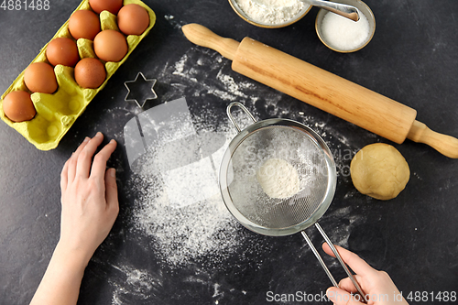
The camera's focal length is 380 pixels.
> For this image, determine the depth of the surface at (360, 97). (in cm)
Depth: 47.9 centimeters.
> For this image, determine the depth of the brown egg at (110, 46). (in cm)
Depth: 49.2 centimeters.
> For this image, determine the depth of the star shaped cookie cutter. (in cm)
Depth: 52.9 centimeters.
